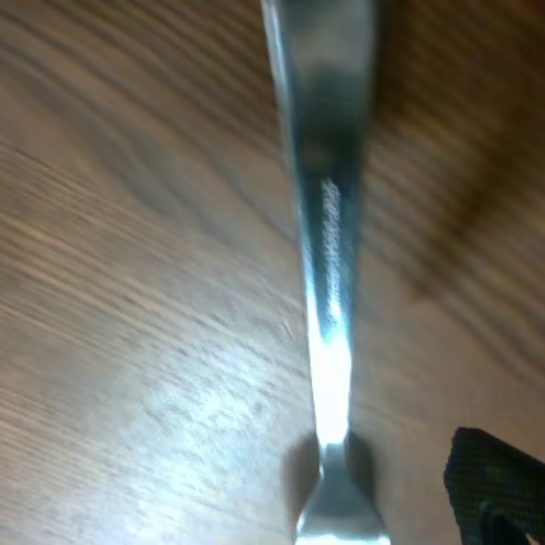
Question: In the frame, are the jaws right or left of the thin metal utensil at (323,35)?
Answer: left

Question: Gripper should close in on the thin metal utensil at (323,35). Down or up in the image?
Answer: up

